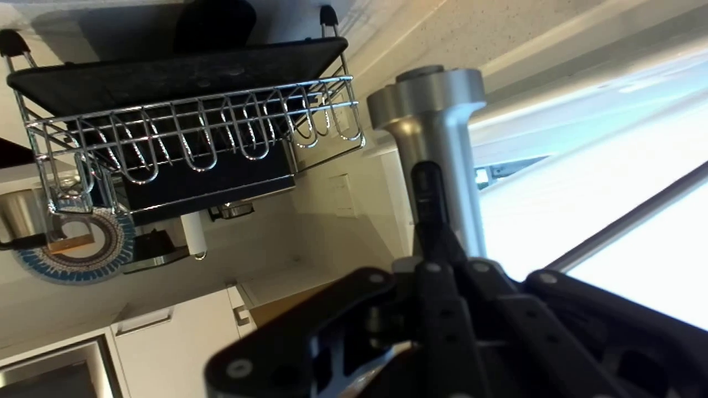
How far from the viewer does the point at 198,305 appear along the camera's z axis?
1367 mm

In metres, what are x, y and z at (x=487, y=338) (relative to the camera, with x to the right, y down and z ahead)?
(0.033, 0.035, 0.102)

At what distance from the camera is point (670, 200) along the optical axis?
13.67 inches

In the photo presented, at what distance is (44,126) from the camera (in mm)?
386

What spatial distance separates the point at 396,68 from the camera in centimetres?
65.8

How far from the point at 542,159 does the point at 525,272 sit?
0.18 meters

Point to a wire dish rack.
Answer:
(187, 61)

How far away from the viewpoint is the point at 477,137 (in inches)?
24.57

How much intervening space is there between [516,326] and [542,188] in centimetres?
49.6

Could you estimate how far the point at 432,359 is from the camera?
0.08 meters

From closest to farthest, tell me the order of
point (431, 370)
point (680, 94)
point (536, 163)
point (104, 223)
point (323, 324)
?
point (431, 370)
point (323, 324)
point (680, 94)
point (536, 163)
point (104, 223)

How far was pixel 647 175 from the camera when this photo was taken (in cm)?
42.0

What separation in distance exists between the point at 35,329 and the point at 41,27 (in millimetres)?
1609

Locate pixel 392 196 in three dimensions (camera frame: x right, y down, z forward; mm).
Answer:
(70, -8, 811)

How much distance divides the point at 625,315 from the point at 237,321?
1227mm

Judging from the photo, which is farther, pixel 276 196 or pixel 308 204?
pixel 276 196

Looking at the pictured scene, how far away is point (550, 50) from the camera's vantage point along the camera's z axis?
412 mm

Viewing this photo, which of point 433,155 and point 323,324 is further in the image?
point 433,155
